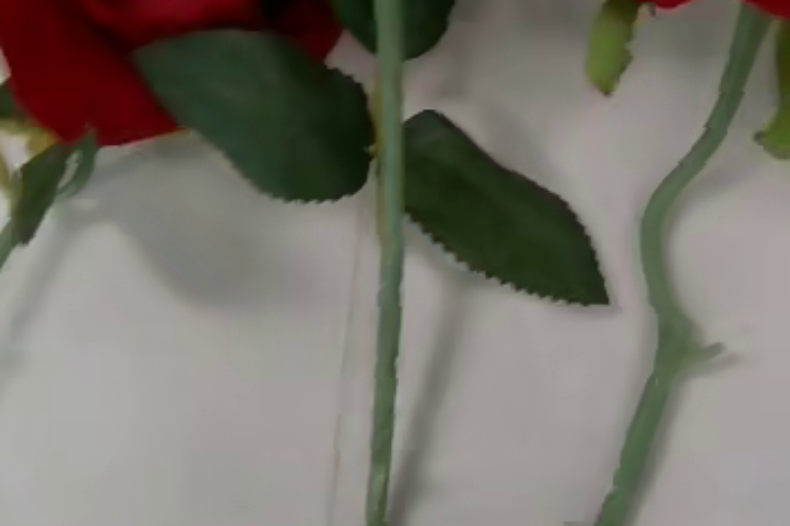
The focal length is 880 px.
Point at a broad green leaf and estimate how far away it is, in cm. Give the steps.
Pixel: (484, 215)
Endpoints: (468, 267), (529, 181)
Apparent size = sqrt((529 - 468)**2 + (267 - 181)**2) = 105 px
True size ~ 2.4 cm
Depth = focal length * true size / apparent size = 880 * 2.4 / 105 = 20.1 cm
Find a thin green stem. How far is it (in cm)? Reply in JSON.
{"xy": [679, 345], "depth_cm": 18.6}
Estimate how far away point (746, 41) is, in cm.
17.6
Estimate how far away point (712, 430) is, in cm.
18.5
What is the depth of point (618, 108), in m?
0.19
